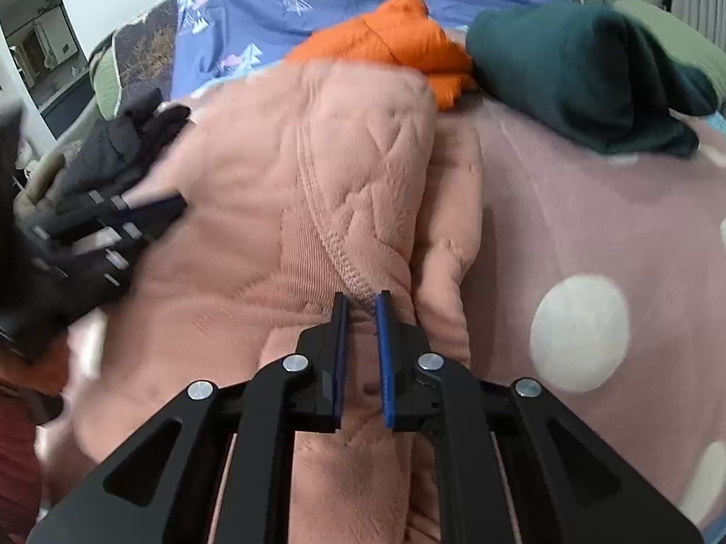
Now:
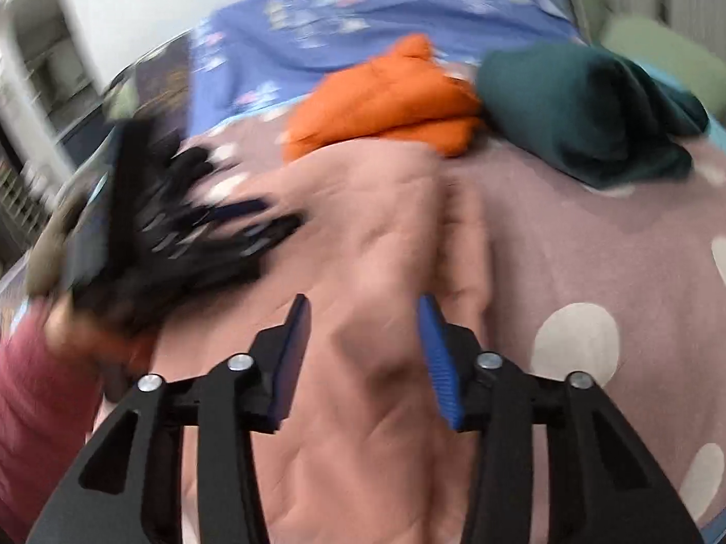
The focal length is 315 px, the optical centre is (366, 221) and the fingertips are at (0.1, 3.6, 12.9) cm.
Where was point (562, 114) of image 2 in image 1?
[567, 68]
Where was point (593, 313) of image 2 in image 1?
[599, 287]
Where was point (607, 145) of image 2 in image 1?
[613, 107]
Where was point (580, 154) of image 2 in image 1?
[584, 115]
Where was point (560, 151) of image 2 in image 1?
[563, 109]
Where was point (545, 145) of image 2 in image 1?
[545, 103]
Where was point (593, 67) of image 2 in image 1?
[602, 20]
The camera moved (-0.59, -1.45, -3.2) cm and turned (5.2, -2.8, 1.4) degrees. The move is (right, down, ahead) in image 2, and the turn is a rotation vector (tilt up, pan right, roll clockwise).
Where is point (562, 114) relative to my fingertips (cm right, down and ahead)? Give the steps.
Same point in image 1: (567, 68)
Lens distortion: too large to triangulate
Depth: about 24.0 cm
Right of the camera: about 18.3 cm
Down from the camera: about -9.9 cm
Offset = (right, down, depth) - fingertips = (18.3, -9.9, 24.0) - (0.1, 3.6, 12.9) = (18.2, -13.5, 11.1) cm
Between the fingers? no
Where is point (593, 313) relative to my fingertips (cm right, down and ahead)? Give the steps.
Same point in image 1: (599, 287)
Lens distortion: large, but it mostly cancels out here
With the camera's turn undone = (599, 287) rotated by (-5.2, 2.8, -1.4) degrees = (632, 314)
Disparity in x = 632 - 593 = 39 px
Pixels from centre = 632 - 366 = 266 px
Depth = (focal length * move right - pixels from centre * move ahead) / disparity = (315 * (-0.59) - 266 * (-3.2)) / 39 = (-185.85 - (-851.2)) / 39 = 665.35 / 39 = 17.1 cm
Right of the camera: about 15.8 cm
Down from the camera: about 6.4 cm
Offset = (right, down, depth) - fingertips = (15.8, 6.4, 17.1) - (0.1, 3.6, 12.9) = (15.7, 2.8, 4.2) cm
Between the fingers? no
